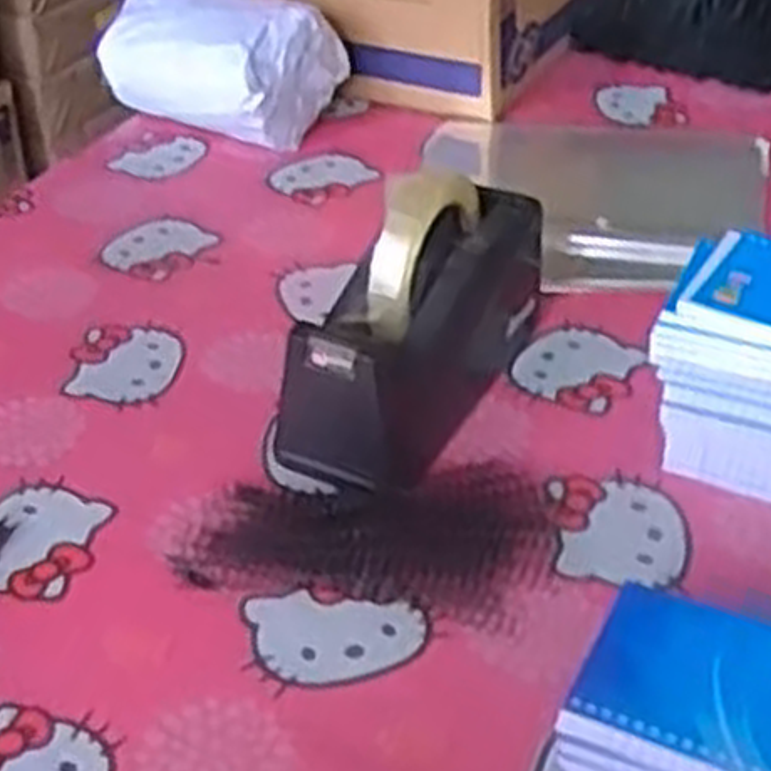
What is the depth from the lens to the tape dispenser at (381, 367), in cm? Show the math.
Edge pixels: (515, 192), (304, 476)
Real size across the line of sight ~ 19.9 cm
Size in the image = sqrt((515 - 304)**2 + (476 - 192)**2) = 354 px
Focal length ~ 1330 px
Distance = focal length * real size / size in the image = 1330 * 19.9 / 354 = 74.8 cm
